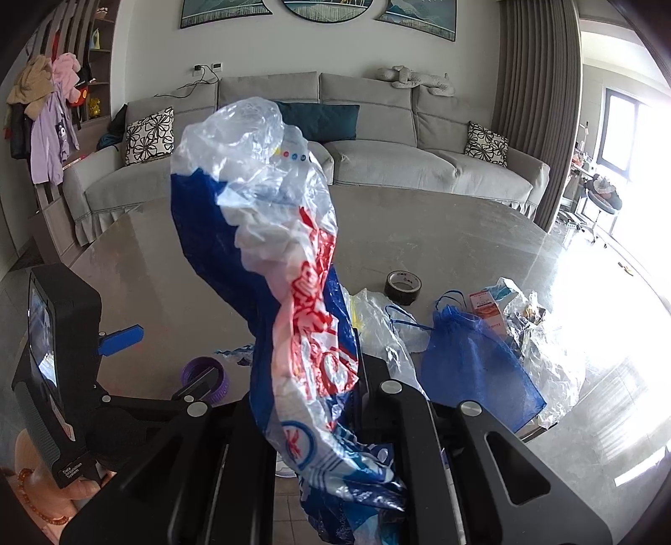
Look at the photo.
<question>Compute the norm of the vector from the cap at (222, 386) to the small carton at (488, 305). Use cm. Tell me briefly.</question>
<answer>They're about 29.7 cm apart.</answer>
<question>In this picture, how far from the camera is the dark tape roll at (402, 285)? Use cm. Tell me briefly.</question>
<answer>The dark tape roll at (402, 285) sits about 32.6 cm away.</answer>
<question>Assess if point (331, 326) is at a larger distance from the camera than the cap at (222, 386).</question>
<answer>Nope.</answer>
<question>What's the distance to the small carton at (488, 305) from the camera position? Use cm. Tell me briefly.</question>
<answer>Roughly 26.3 cm from the viewpoint.</answer>
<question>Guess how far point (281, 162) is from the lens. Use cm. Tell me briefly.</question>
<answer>It's roughly 8.6 cm from the lens.</answer>
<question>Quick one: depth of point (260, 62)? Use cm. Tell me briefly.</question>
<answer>I'd estimate 141.9 cm.</answer>
